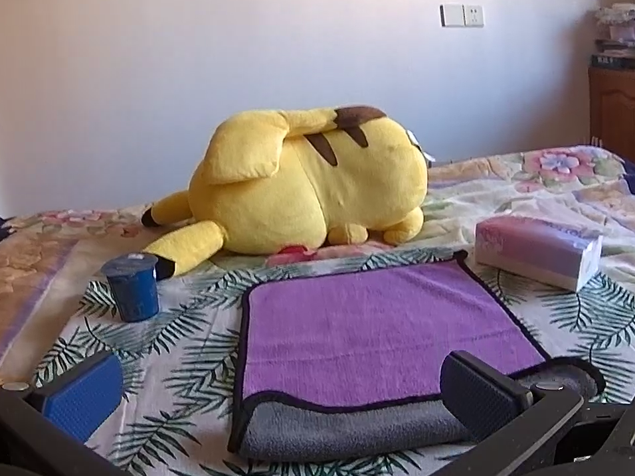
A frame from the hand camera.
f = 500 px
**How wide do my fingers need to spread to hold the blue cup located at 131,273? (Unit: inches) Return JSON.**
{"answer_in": 2.1}

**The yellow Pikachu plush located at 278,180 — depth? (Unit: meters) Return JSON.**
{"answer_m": 0.714}

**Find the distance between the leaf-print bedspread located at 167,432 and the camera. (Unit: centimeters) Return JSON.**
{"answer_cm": 35.2}

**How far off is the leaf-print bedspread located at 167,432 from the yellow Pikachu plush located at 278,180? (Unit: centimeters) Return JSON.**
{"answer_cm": 43.8}

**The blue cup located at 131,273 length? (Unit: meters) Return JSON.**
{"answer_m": 0.078}

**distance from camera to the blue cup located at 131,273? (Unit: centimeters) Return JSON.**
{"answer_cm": 52.1}

